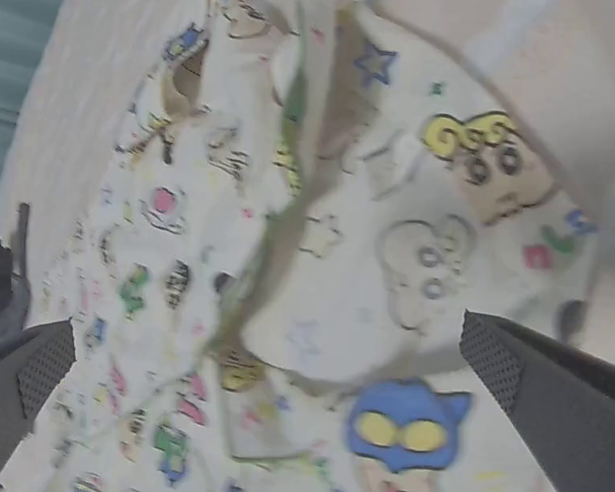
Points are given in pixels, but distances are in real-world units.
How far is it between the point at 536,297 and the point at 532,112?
6.2 cm

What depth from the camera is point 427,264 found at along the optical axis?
0.484 ft

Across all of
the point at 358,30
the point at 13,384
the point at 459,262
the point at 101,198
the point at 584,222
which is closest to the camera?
the point at 13,384

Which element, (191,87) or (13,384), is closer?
(13,384)

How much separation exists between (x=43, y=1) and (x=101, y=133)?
1187mm

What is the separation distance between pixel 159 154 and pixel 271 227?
0.548 feet

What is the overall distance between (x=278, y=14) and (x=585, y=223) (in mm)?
203

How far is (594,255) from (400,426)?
0.08m

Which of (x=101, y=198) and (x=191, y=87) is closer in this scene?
(x=191, y=87)

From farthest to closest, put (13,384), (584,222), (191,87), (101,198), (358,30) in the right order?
(101,198), (191,87), (358,30), (584,222), (13,384)

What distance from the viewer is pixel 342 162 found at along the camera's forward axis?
175 mm

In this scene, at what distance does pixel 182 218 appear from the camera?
279 millimetres

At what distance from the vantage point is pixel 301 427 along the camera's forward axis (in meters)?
0.17

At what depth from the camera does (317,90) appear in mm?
163

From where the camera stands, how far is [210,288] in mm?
237

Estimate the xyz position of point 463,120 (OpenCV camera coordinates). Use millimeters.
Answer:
(55, -41, 136)

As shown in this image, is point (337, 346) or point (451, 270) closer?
point (451, 270)

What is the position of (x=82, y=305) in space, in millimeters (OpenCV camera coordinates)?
(-241, 76, 422)

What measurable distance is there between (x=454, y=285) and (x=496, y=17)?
102 mm

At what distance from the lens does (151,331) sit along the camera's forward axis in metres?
0.30

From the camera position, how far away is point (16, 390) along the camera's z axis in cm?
7.1

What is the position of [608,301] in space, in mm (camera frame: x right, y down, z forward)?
(89, 21, 113)

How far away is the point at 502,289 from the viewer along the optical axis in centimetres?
12.8
